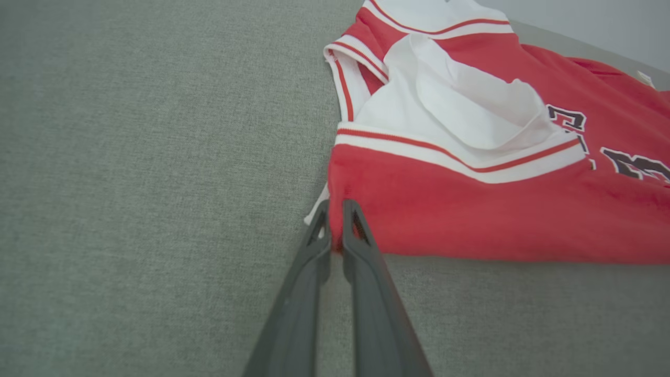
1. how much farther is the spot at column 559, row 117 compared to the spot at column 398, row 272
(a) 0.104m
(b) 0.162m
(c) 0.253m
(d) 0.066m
d
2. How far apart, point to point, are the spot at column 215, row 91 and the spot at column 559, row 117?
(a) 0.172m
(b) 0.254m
b
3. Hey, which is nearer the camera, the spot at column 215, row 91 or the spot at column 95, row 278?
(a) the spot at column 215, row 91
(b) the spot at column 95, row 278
b
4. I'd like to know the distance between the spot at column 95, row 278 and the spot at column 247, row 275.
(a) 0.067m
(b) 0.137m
a
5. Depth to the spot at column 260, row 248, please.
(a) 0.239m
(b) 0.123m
b
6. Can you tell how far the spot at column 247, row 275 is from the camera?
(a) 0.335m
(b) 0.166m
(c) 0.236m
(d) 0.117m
d
